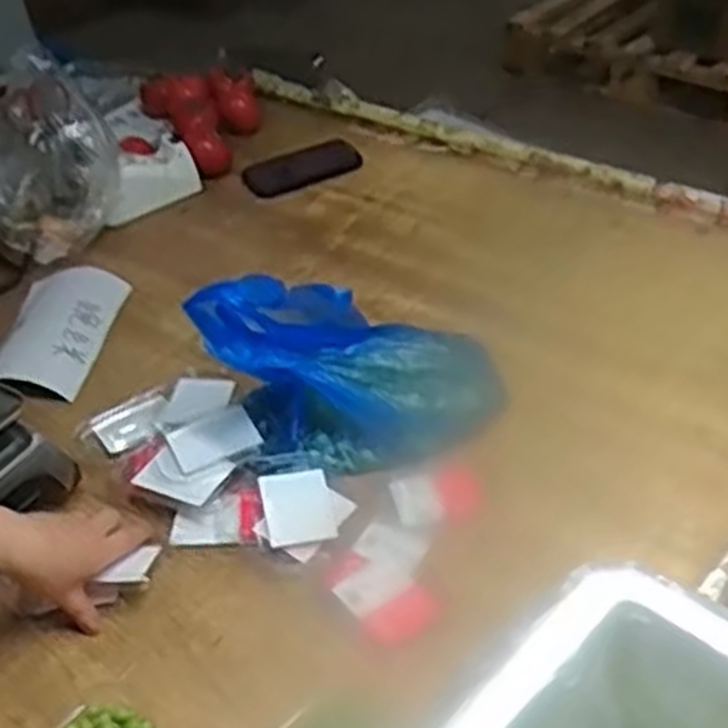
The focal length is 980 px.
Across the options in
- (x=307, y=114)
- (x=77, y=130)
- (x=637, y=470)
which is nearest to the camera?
(x=637, y=470)

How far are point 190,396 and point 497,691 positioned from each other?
0.606m

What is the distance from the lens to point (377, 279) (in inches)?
46.70

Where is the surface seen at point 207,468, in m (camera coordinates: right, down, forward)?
(-0.146, 0.098, 0.909)

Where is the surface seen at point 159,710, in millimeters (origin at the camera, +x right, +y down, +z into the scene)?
(-162, 273, 752)

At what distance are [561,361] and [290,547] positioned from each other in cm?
35.7

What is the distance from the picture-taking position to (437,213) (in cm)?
130.7

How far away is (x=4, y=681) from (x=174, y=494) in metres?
0.215

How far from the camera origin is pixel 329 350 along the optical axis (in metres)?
0.934

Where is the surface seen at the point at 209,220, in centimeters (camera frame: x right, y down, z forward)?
(-20.3, -18.6, 131.4)

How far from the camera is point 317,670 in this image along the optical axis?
0.768 m

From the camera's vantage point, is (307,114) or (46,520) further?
(307,114)

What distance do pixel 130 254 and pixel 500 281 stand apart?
470 mm

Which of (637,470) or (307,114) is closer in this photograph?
(637,470)

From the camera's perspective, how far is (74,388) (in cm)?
109.2

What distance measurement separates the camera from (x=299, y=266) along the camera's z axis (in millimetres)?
1214

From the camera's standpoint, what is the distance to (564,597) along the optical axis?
51.8cm

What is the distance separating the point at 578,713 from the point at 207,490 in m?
0.488

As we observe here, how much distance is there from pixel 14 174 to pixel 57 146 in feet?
0.214

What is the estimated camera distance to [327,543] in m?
0.871

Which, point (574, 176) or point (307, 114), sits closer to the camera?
point (574, 176)

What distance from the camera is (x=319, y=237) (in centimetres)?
127.4

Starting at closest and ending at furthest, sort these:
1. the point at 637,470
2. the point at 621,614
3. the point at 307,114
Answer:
the point at 621,614 → the point at 637,470 → the point at 307,114
